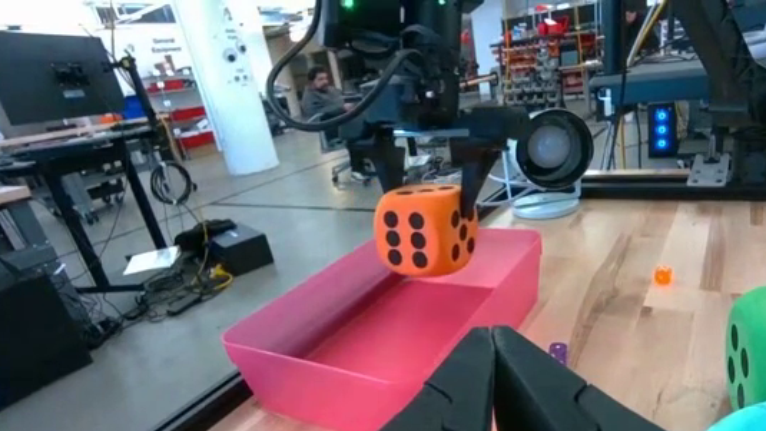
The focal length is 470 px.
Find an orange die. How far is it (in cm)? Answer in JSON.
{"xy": [424, 235], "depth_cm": 40.1}
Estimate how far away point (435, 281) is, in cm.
53.9
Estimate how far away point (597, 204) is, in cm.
70.9
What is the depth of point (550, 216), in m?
0.689
